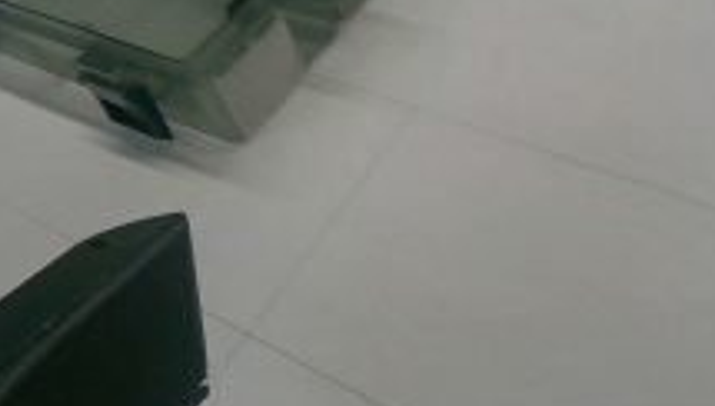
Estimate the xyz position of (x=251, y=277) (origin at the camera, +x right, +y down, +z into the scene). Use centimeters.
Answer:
(-3.1, 2.3, 22.7)

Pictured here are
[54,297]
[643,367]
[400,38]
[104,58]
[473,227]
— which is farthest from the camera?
[400,38]

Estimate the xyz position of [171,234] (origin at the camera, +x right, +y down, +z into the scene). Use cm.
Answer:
(-2.1, 0.4, 8.7)

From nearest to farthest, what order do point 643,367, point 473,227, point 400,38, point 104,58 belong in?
point 643,367 → point 473,227 → point 104,58 → point 400,38

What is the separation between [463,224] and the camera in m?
0.216

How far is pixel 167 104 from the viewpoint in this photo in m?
0.255

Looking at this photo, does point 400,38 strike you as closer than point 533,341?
No

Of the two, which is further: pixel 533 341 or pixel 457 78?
pixel 457 78

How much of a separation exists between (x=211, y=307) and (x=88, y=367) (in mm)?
153

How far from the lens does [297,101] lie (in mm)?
265

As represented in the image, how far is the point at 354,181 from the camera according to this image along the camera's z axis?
0.237m

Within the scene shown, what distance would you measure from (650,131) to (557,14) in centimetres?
6.4

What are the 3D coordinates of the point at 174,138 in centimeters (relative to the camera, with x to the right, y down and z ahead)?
(-6.3, -2.3, 27.0)

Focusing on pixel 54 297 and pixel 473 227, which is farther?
pixel 473 227

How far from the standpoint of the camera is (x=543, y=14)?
0.258 metres

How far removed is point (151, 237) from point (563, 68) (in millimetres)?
188

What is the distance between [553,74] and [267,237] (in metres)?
0.109

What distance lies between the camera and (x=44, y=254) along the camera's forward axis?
0.255m

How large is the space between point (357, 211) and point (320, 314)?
0.117ft

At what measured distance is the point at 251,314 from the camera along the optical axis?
0.718 ft

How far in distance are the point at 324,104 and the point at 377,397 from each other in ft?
0.361

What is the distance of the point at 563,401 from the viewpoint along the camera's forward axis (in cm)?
17.8

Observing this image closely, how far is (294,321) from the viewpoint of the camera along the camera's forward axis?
21.4 cm
